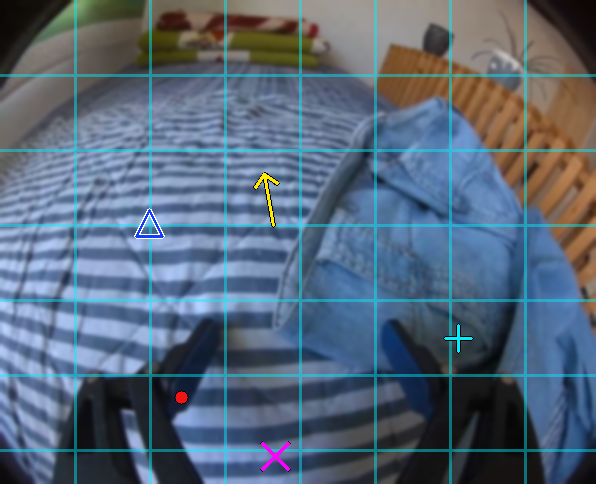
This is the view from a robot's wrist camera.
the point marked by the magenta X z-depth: 8.2 centimetres
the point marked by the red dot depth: 6.4 centimetres
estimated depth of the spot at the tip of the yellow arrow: 19.6 centimetres
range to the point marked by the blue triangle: 14.1 centimetres
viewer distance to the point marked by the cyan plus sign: 13.0 centimetres
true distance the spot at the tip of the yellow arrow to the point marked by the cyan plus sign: 20.8 centimetres
